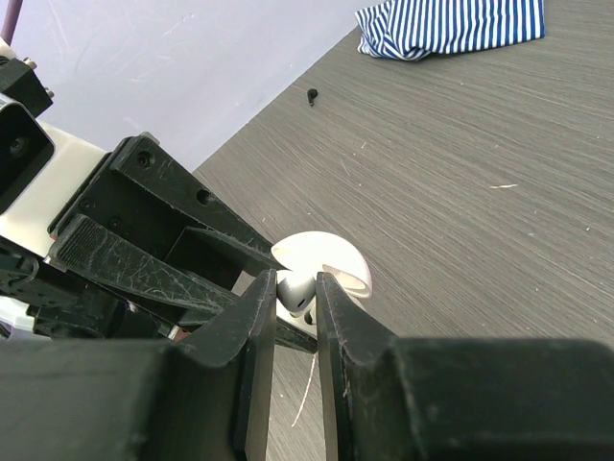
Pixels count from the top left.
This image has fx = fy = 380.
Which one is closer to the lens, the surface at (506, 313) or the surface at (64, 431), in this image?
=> surface at (64, 431)
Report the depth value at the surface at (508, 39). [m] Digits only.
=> 0.472
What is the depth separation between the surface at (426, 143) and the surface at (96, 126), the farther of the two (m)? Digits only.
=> 0.136
